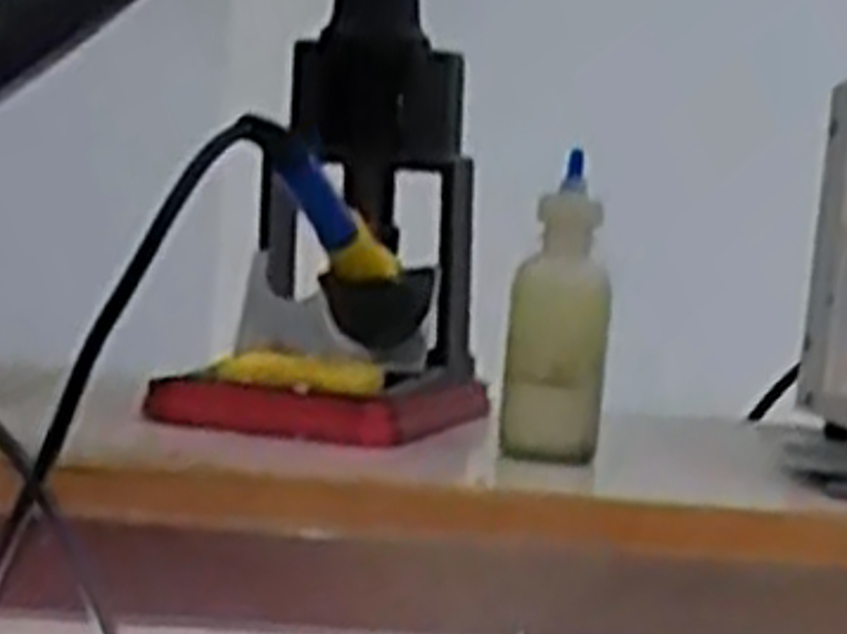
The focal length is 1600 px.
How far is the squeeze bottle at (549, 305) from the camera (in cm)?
56.9
